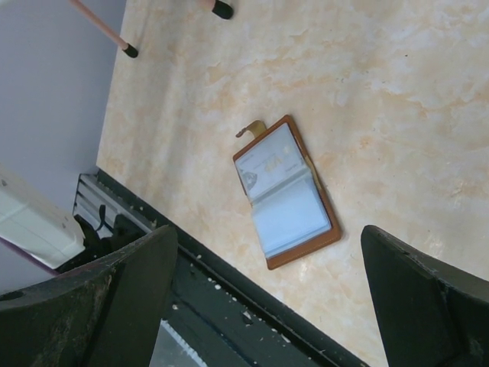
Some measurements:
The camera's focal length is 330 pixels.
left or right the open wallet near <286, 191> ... right
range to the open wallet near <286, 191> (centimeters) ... 38.3
